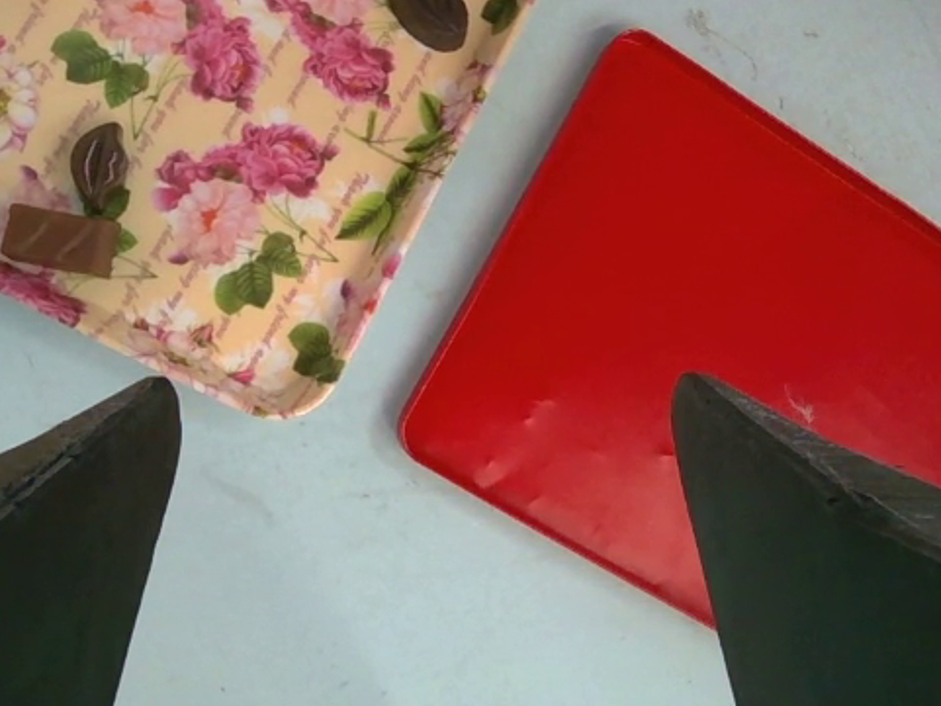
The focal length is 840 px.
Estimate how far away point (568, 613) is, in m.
0.33
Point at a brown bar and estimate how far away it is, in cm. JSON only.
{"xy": [53, 239], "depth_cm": 29.6}
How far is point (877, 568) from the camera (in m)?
0.08
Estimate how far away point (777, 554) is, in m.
0.10
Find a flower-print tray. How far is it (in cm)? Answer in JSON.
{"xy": [202, 32], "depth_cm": 32.2}
